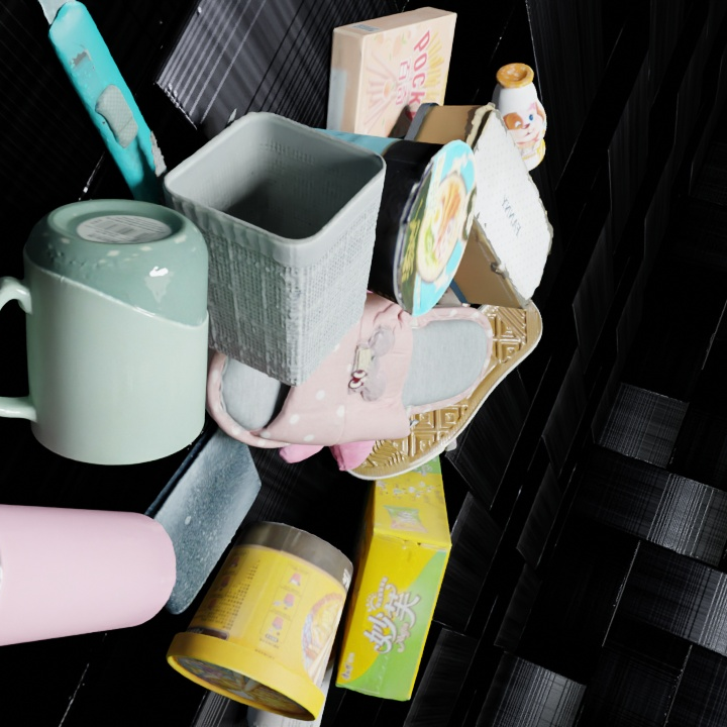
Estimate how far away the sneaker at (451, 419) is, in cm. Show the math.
Edges: (527, 306), (389, 478)
Physical size across the line of sight ≈ 20.8 cm
Size in the image = √((527 - 389)² + (478 - 306)²) = 221 px
Focal length ≈ 930 px
Distance from the camera = focal length × physical size / size in the image = 930 × 20.8 / 221 = 87.5 cm
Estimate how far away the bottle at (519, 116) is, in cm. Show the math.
Edges: (506, 64), (534, 168)
Physical size across the line of sight ≈ 10.7 cm
Size in the image = √((534 - 506)² + (168 - 64)²) = 108 px
Distance from the camera = focal length × physical size / size in the image = 930 × 10.7 / 108 = 92.1 cm
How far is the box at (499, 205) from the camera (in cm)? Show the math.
Edges: (451, 105), (522, 308)
Physical size across the line of sight ≈ 16.5 cm
Size in the image = √((522 - 451)² + (308 - 105)²) = 215 px
Distance from the camera = focal length × physical size / size in the image = 930 × 16.5 / 215 = 71.4 cm
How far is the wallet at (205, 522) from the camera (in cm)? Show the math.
Edges: (254, 462), (166, 605)
Physical size across the line of sight ≈ 11.6 cm
Size in the image = √((254 - 166)² + (605 - 462)²) = 168 px
Distance from the camera = focal length × physical size / size in the image = 930 × 11.6 / 168 = 64.2 cm
